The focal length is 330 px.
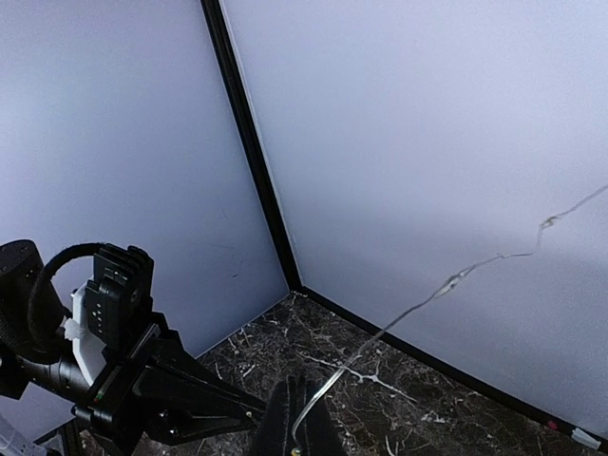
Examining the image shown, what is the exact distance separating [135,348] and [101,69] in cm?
56.9

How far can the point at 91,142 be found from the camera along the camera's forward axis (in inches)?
20.90

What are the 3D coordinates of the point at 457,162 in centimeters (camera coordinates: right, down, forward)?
(21.5, -8.7, 38.9)

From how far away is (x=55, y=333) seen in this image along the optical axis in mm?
180

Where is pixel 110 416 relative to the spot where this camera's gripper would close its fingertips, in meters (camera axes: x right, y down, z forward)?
(-0.099, 0.048, 0.041)

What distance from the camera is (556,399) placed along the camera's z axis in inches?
14.93

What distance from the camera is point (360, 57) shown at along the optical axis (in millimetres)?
423

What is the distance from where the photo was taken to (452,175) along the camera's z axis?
404 millimetres

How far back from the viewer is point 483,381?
1.674 ft

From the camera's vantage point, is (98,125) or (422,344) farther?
(422,344)

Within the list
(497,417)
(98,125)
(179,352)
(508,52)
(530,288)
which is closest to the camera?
(179,352)

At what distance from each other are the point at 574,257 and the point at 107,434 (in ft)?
1.60

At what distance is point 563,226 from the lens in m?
0.30

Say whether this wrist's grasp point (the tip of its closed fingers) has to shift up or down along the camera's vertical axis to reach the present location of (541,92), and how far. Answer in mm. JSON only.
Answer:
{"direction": "up", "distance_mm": 197}

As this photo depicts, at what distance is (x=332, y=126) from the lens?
1.776ft

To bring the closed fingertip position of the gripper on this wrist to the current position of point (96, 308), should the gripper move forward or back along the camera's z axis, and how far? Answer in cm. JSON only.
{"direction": "forward", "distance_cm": 4.0}

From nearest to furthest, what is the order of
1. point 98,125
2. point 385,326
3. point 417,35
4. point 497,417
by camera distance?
point 417,35 < point 497,417 < point 98,125 < point 385,326

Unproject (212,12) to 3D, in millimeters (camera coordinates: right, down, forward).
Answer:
(-180, -468, 584)

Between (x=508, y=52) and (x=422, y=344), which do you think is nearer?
(x=508, y=52)

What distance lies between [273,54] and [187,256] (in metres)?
0.48

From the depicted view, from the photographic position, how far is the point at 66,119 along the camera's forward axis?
0.49 m

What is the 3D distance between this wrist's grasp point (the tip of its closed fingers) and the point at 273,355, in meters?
0.65

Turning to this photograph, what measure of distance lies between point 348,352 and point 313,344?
0.273 feet

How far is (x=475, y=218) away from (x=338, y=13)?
35.5cm

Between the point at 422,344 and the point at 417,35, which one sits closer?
the point at 417,35

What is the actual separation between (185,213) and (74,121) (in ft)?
1.03

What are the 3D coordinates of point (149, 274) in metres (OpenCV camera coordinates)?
(-0.077, 0.024, 0.160)
